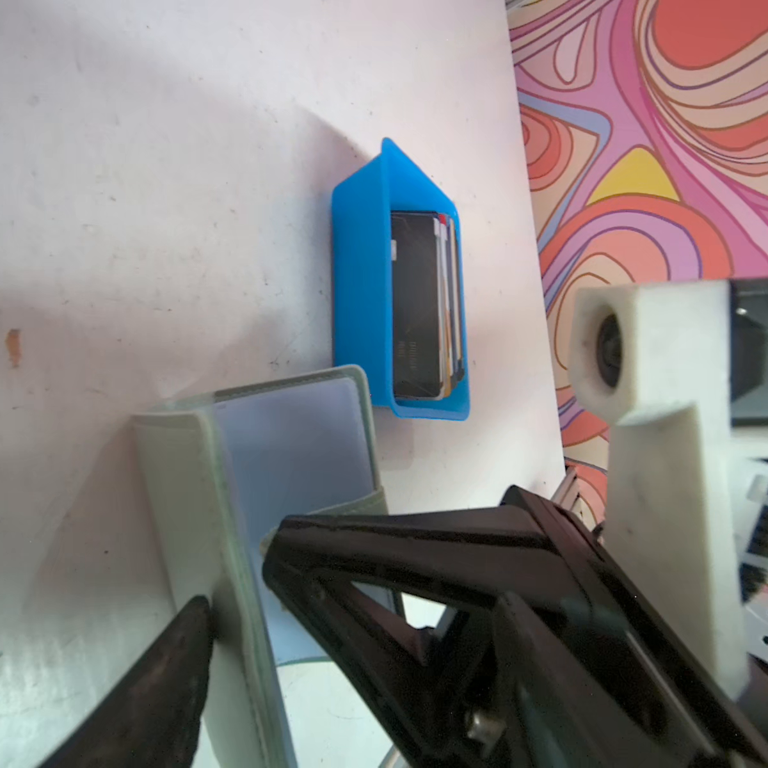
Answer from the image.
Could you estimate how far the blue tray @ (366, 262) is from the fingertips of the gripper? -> The separation between the fingertips and the blue tray @ (366, 262) measures 158 mm.
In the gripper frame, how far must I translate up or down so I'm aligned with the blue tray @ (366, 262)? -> The up/down move of the end effector in its own frame that lines it up with the blue tray @ (366, 262) is 40 mm up.
